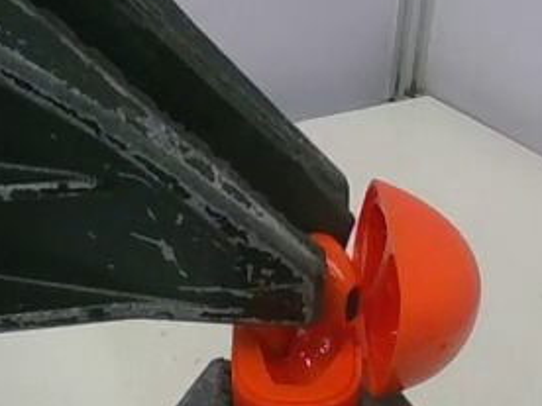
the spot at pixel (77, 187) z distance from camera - 4 inches
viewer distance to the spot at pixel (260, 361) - 5 inches
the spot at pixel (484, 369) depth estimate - 19 inches
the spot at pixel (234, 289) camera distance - 4 inches
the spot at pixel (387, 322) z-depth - 4 inches
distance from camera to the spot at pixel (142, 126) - 4 inches
